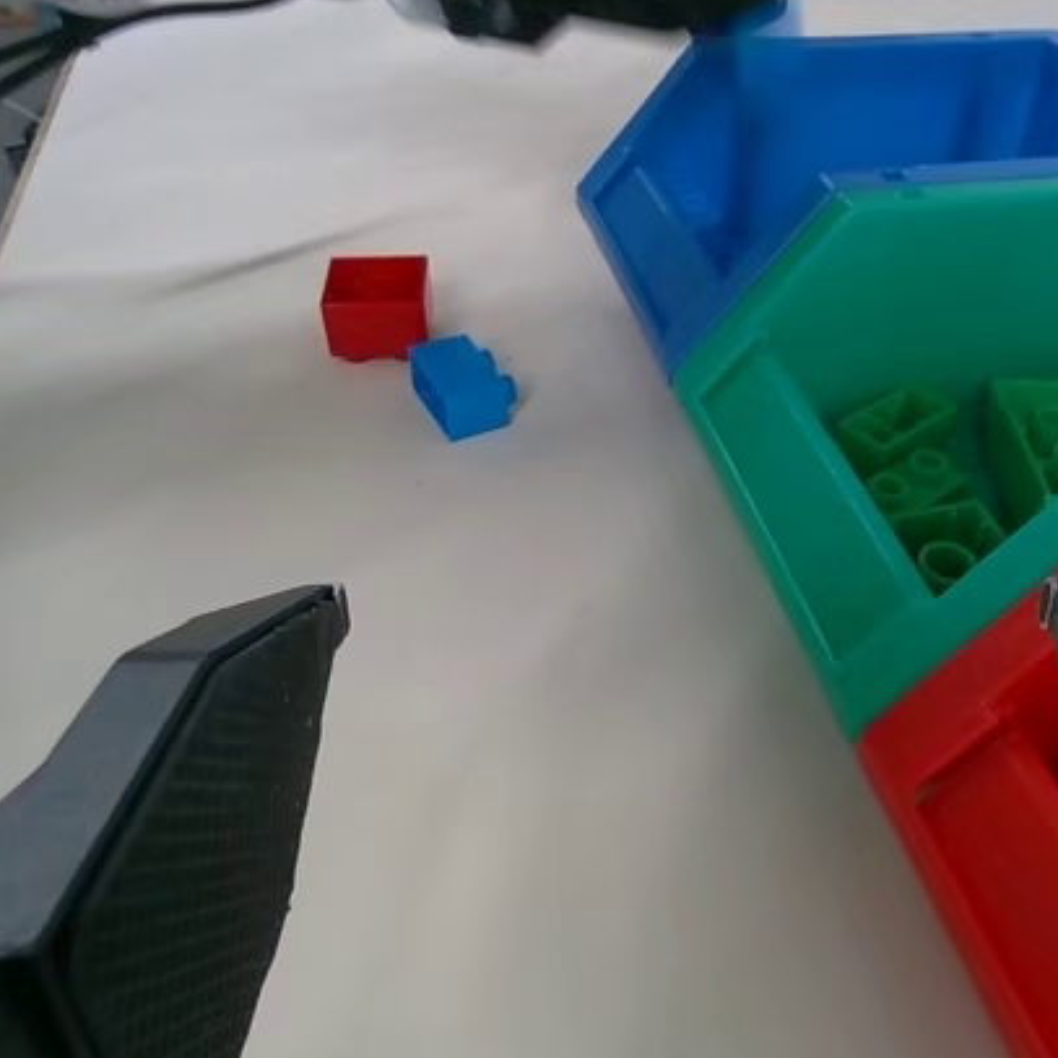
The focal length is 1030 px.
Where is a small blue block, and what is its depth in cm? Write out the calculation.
Location: (461, 380)
Edge pixels: (422, 397), (502, 373)
Size in the image = √((502 − 422)² + (397 − 373)²) = 84 px
True size ≈ 2.5 cm
Distance from the camera = focal length × true size / size in the image = 1030 × 2.5 / 84 = 30.7 cm
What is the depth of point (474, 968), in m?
0.185
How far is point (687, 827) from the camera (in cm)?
20.9
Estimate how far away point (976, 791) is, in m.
0.174
